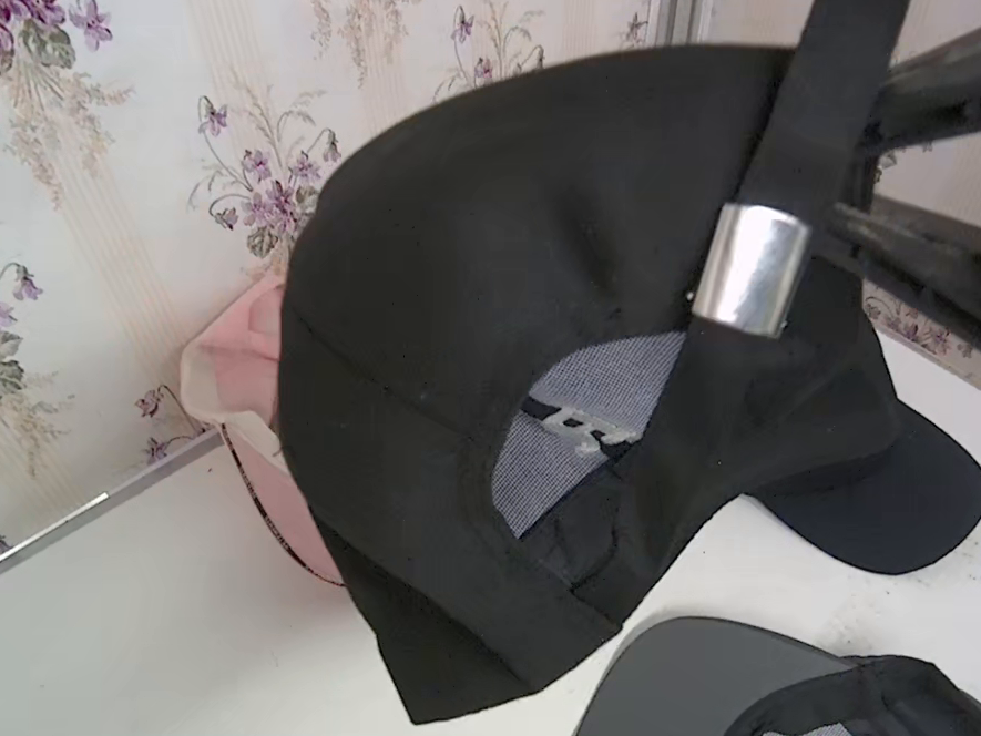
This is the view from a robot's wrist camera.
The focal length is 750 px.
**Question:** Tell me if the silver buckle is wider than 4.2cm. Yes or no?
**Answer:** No.

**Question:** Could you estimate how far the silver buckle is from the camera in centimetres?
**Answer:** 14.3cm.

